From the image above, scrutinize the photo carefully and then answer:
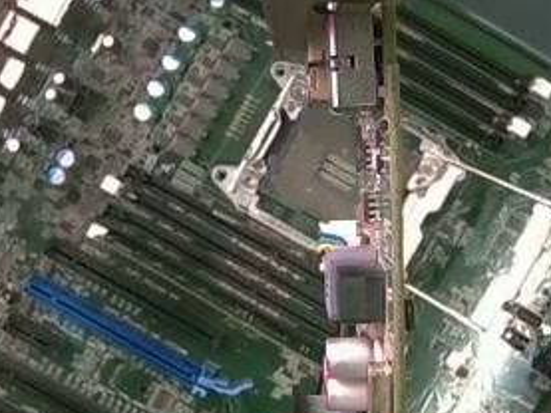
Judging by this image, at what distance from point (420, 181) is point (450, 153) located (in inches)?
0.74

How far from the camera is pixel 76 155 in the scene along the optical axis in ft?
1.208

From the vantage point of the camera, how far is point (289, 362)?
366 mm

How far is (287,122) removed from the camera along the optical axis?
363mm

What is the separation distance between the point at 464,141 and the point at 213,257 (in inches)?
5.03

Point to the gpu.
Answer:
(376,261)

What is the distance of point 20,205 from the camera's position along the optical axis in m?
0.370

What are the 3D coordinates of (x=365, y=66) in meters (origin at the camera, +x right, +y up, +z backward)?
(0.014, 0.021, -0.118)

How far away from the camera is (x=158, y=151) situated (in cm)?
36.7

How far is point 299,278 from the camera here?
14.31 inches

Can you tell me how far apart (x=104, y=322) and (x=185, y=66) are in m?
0.123

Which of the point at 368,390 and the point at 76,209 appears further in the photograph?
the point at 76,209

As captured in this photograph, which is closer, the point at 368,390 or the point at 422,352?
the point at 368,390

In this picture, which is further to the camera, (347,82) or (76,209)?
(76,209)

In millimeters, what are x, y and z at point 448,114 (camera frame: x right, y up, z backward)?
(80, 42, -359)

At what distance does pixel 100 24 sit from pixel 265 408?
0.195m

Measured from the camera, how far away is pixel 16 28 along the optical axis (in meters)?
0.341

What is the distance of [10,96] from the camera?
1.181 feet
